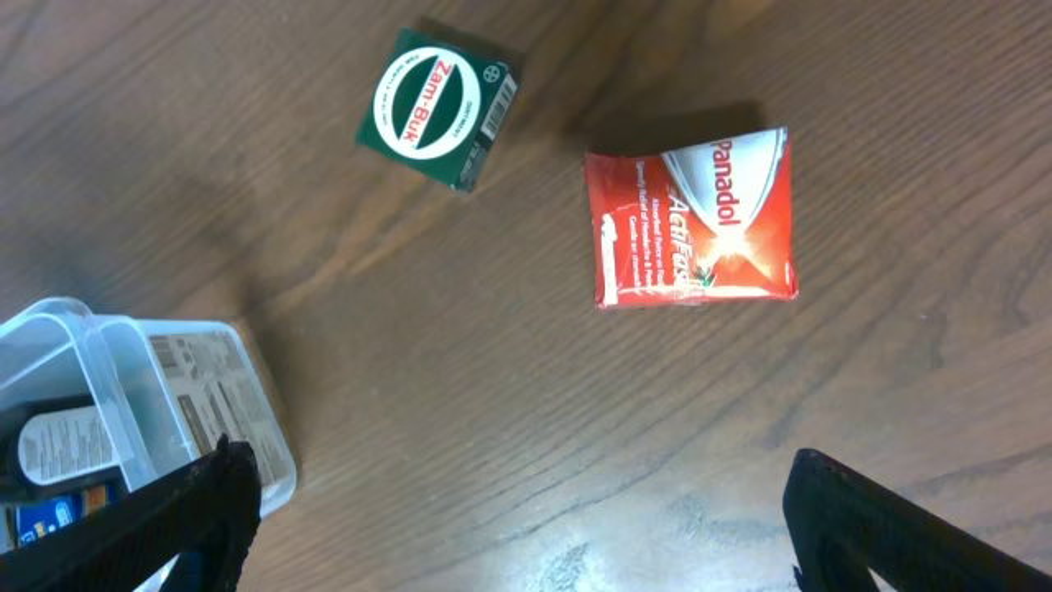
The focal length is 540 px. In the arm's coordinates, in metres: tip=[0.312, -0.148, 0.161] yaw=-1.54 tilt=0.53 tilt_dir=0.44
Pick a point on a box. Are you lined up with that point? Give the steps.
Box: pixel (447, 89)
Spot straight below the gripper: (602, 381)
Offset right in the image ≈ -0.071 m
Offset up in the image ≈ 0.141 m
Image right, in the arm's axes = (cos(yaw), sin(yaw)) = (cos(-1.54), sin(-1.54)) = (0.031, -1.000)
Image up, in the arm's axes = (-sin(yaw), cos(yaw)) = (1.000, 0.031)
Move = offset right × image right + offset up × image up = -0.071 × (0.031, -1.000) + 0.141 × (1.000, 0.031) = (0.139, 0.075) m
New position = tip + move = (0.312, -0.148) + (0.139, 0.075) = (0.451, -0.073) m
Length of the move = √(0.139² + 0.075²) = 0.158 m
Lined up (within 0.02 m)? 0.158 ≥ 0.02, so no
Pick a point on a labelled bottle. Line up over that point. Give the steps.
Labelled bottle: pixel (56, 449)
Spot straight below the gripper: (602, 381)
Offset right in the image ≈ -0.264 m
Offset up in the image ≈ -0.035 m
Image right, in the arm's axes = (cos(yaw), sin(yaw)) = (cos(-1.54), sin(-1.54)) = (0.031, -1.000)
Image up, in the arm's axes = (-sin(yaw), cos(yaw)) = (1.000, 0.031)
Move = offset right × image right + offset up × image up = -0.264 × (0.031, -1.000) + (-0.035) × (1.000, 0.031) = (-0.043, 0.263) m
New position = tip + move = (0.312, -0.148) + (-0.043, 0.263) = (0.269, 0.115) m
Length of the move = √((-0.043)² + 0.263²) = 0.266 m
Lined up before the move (within 0.02 m)? 0.266 ≥ 0.02, so no
